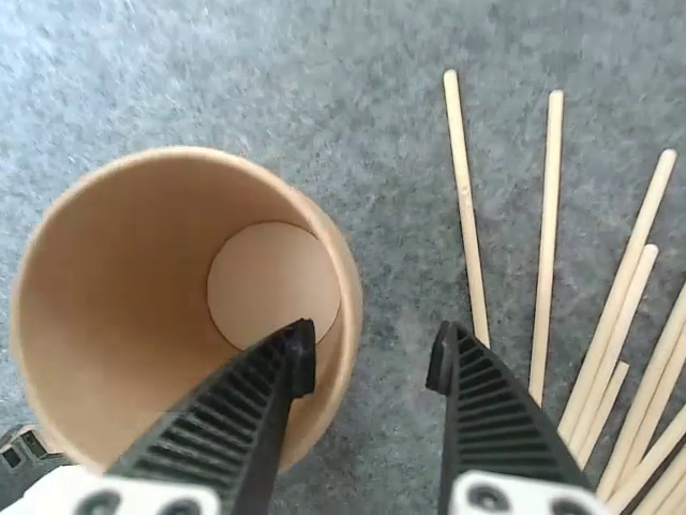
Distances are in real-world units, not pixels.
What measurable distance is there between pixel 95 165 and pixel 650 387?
0.258m

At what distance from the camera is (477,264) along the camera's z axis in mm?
203

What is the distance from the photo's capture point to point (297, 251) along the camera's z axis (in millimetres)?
206

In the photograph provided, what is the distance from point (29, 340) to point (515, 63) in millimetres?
199

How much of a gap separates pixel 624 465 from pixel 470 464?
0.151m

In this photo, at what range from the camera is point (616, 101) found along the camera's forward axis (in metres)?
0.201

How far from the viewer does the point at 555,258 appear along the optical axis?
0.666ft

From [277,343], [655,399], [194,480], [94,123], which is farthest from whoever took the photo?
[94,123]

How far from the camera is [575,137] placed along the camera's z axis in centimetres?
20.3

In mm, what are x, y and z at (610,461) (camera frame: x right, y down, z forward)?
(105, 83, 198)

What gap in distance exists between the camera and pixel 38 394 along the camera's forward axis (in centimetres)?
11.0

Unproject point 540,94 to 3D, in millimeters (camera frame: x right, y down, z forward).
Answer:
(79, -68, 204)

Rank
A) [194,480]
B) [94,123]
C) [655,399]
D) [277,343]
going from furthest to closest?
[94,123] > [655,399] > [277,343] > [194,480]

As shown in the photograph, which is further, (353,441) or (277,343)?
(353,441)

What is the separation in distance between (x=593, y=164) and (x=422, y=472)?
149mm

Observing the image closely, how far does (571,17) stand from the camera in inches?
7.99

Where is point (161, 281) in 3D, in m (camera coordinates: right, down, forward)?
(-0.068, 0.008, 0.170)

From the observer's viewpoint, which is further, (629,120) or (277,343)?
(629,120)

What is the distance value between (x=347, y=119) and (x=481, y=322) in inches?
4.11

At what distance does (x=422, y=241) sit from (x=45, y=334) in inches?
5.53

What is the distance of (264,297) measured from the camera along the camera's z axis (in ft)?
0.682

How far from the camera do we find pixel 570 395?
0.203 metres

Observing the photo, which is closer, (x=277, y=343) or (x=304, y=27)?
(x=277, y=343)
